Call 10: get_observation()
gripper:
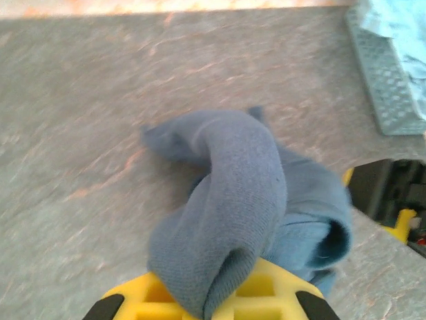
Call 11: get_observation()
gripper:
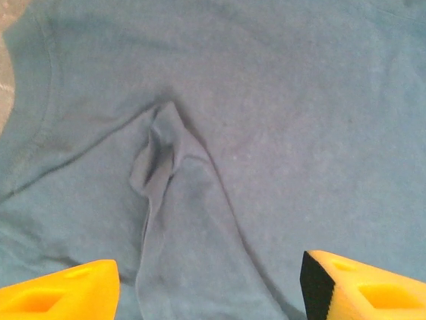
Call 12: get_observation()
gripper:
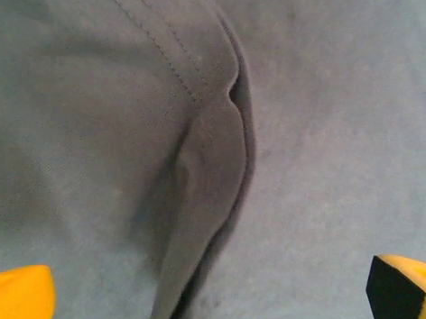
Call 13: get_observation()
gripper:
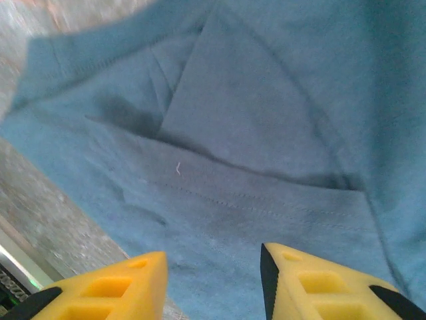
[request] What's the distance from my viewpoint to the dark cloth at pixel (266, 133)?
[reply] 5.5in.
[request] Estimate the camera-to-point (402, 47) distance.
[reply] 4.9in.
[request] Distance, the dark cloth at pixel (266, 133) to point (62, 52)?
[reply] 4.5in.
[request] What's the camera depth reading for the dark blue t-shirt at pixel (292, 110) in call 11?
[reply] 8.1in.
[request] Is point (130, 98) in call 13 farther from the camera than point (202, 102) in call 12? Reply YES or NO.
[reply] YES.
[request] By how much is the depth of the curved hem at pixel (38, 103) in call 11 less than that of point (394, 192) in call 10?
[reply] 2.7in.
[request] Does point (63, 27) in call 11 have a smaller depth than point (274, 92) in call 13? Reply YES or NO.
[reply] NO.
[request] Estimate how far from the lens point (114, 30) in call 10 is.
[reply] 18.1in.
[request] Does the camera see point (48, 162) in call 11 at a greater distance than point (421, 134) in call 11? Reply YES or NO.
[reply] NO.
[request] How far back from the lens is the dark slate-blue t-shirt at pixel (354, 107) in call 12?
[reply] 5.8in.
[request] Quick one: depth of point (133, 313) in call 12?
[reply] 5.3in.
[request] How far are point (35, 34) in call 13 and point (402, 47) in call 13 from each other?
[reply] 7.4in.
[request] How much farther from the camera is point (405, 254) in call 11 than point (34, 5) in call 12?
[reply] 5.6in.
